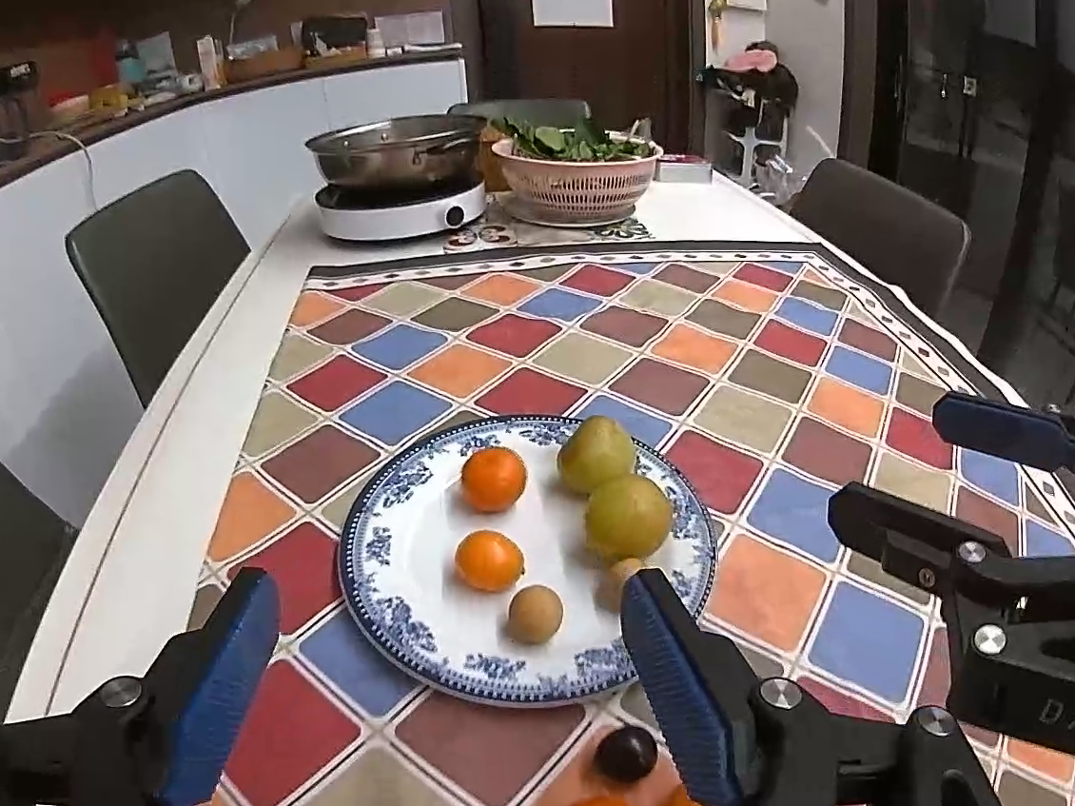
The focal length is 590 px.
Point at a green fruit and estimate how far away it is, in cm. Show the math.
Location: (596, 455)
Opposite edges: (559, 471), (629, 435)
Size in pixels = sqrt((629 - 559)^2 + (471 - 435)^2) = 79 px
Physical size: about 4.8 cm
Depth = focal length * physical size / size in pixels = 590 * 4.8 / 79 = 35.8 cm
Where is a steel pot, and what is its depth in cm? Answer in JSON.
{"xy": [421, 150], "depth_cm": 67.8}
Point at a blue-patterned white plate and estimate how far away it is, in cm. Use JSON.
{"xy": [438, 627], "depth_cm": 29.2}
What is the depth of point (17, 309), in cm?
82.5
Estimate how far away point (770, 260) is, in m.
0.665
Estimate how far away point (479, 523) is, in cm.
35.2
